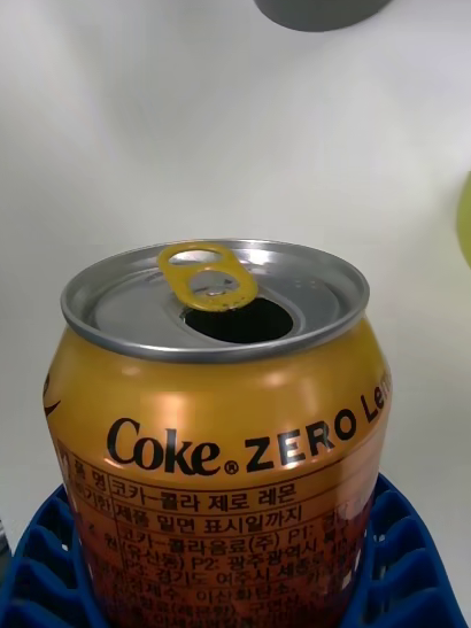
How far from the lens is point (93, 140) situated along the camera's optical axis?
1.509 ft

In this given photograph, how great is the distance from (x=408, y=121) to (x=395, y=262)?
0.432 feet

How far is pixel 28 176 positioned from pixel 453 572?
1.667 ft

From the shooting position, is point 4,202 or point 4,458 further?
point 4,202

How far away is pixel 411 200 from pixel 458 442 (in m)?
0.195

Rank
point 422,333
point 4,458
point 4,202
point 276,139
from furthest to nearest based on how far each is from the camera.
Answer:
point 4,202 → point 276,139 → point 4,458 → point 422,333

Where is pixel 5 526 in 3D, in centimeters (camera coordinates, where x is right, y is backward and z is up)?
(-19.2, -36.6, -17.7)

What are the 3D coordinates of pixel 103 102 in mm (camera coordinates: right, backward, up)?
(-138, -472, 222)

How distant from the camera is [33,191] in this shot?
0.456 meters

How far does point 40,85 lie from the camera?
496 mm

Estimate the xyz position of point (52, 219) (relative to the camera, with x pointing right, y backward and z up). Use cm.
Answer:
(-18.1, -44.2, 9.3)

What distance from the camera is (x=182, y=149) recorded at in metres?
0.436

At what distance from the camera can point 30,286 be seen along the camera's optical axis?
42.5 centimetres

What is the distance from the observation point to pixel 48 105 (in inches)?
19.11

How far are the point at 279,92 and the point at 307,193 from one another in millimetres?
113

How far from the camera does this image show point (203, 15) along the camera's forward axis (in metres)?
0.477

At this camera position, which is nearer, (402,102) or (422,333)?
(422,333)

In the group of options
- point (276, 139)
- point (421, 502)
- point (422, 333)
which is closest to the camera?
point (421, 502)

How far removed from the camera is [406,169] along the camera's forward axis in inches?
15.14

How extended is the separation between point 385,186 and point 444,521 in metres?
0.263

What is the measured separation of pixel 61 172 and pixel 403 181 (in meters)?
0.328

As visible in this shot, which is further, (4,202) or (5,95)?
(5,95)

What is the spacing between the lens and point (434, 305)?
0.350 metres
